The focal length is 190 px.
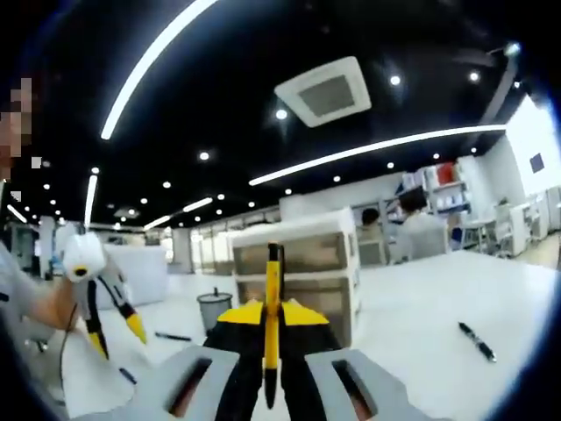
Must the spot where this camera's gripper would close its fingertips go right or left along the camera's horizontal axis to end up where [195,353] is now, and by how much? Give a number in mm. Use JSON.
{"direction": "left", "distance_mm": 41}

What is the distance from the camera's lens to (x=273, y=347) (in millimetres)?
107

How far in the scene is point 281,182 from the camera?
188.55 inches

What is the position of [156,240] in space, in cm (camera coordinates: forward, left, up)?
(510.6, 382.5, -75.2)

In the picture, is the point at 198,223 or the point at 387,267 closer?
the point at 387,267

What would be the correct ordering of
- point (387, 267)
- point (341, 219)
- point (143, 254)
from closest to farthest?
point (341, 219)
point (143, 254)
point (387, 267)

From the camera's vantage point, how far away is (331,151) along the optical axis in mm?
3375

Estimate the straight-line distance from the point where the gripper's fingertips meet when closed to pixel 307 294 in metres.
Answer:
0.176

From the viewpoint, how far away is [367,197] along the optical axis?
179.54 inches

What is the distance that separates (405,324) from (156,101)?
2763mm

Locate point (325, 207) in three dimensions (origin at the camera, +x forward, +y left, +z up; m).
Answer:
(5.033, -1.403, 0.278)

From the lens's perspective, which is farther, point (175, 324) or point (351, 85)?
point (351, 85)

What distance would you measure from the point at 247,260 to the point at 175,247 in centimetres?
581.2

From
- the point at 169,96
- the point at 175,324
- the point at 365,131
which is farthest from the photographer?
the point at 365,131

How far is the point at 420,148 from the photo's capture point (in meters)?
3.122

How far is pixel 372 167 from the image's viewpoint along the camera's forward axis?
417.9 centimetres

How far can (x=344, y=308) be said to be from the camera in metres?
0.251

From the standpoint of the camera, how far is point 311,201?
522.0cm

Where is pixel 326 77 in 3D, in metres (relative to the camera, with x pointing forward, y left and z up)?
(1.450, -0.525, 1.427)

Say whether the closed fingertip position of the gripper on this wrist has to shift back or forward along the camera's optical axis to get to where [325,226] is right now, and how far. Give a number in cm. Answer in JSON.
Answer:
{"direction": "forward", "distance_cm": 15.2}

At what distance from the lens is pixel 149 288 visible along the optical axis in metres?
0.598

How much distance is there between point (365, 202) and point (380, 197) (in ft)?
1.537

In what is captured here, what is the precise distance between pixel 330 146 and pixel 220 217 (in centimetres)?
387.0

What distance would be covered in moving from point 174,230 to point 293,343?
6.162m

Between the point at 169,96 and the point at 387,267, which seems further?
the point at 169,96

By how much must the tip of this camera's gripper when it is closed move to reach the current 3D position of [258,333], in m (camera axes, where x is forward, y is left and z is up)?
(-0.056, 0.019, 0.003)

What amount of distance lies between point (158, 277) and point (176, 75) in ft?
6.643
